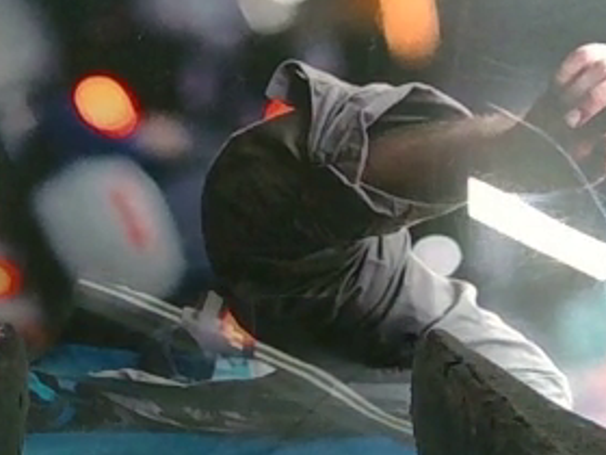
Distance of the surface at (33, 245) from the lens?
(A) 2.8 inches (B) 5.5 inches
B
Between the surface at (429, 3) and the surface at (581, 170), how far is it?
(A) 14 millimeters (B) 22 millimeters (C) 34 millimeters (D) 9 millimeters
C
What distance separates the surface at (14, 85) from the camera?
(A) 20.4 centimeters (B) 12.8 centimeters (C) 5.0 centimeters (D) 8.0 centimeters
B
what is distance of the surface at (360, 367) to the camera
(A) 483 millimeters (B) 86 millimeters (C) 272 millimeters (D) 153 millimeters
D
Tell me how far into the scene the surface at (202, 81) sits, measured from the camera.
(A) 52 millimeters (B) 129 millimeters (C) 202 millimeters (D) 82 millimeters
B
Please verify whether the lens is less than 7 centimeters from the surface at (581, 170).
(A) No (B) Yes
A
